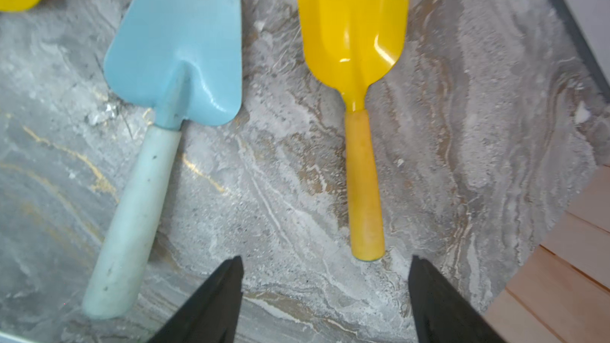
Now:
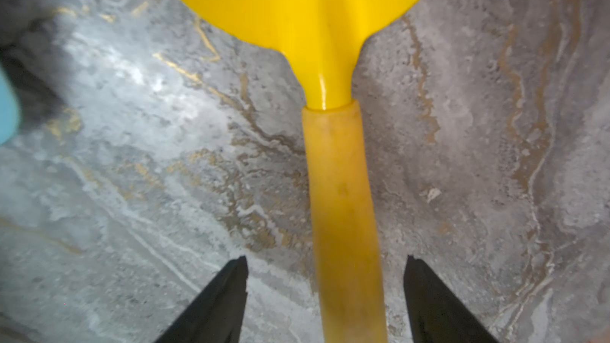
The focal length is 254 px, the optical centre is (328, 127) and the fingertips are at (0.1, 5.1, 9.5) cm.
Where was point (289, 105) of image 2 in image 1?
[336, 113]
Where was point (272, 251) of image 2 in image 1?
[320, 195]
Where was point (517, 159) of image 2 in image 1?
[437, 144]
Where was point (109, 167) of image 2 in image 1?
[253, 141]
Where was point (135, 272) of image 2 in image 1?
[247, 206]
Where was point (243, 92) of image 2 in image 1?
[318, 106]
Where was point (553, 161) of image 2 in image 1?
[454, 145]
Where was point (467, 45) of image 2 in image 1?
[407, 89]
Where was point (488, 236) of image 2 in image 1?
[431, 190]
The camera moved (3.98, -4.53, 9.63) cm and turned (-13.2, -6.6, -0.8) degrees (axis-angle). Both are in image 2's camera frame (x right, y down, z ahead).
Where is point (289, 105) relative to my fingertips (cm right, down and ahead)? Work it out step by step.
Match in image 1: (336, 113)
Lens distortion: small
With the camera's turn undone = (336, 113) rotated by (13.2, 6.6, 0.8) degrees = (367, 52)
Disparity in x = 367 - 289 = 78 px
Pixels from centre = 367 - 328 = 39 px
Depth = (focal length · move right - pixels from centre · move ahead) / disparity = (254 · 3.98 - 39 · 9.63) / 78 = (1010.92 - 375.57) / 78 = 635.35 / 78 = 8.1 cm
Right of the camera = (x - centre x) · depth / focal length = (289 - 328) · 8.1 / 254 = -1.2 cm
Down from the camera = (y - centre y) · depth / focal length = (105 - 127) · 8.1 / 254 = -0.7 cm
From the fingertips = (right, down, depth) - fingertips = (-1.2, -0.7, 8.1) - (0.1, 5.1, 9.5) = (-1.3, -5.8, -1.4) cm
If I closed now, would that point be between the fingertips? no
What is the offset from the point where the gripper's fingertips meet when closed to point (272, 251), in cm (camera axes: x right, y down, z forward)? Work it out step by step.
Match in image 1: (320, 195)
Lens distortion: small
With the camera's turn undone = (320, 195) rotated by (13.2, 6.6, 0.8) degrees = (349, 135)
Disparity in y = 135 - 251 = -116 px
Pixels from centre = 135 - 127 = 8 px
Depth = (focal length · move down - pixels from centre · move ahead) / disparity = (254 · (-4.53) - 8 · 9.63) / (-116) = (-1150.62 - 77.04) / (-116) = -1227.66 / (-116) = 10.6 cm
Right of the camera ≈ -2.3 cm
Down from the camera ≈ 4.8 cm
From the fingertips = (right, down, depth) - fingertips = (-2.3, 4.8, 10.6) - (0.1, 5.1, 9.5) = (-2.4, -0.3, 1.1) cm
If I closed now, would that point be between the fingertips? maybe
